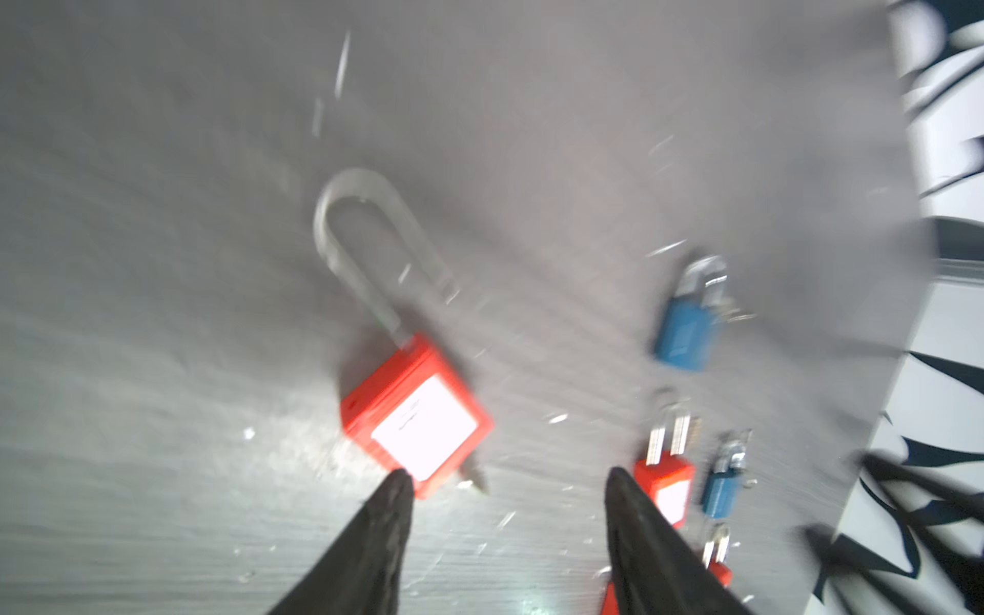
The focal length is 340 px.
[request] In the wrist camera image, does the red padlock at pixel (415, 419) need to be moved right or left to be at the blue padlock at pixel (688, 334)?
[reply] right
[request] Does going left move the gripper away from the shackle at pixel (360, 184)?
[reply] No.
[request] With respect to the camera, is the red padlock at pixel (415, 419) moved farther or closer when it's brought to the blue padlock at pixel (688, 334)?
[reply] farther
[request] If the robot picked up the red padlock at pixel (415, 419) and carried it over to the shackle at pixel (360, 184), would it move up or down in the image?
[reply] up
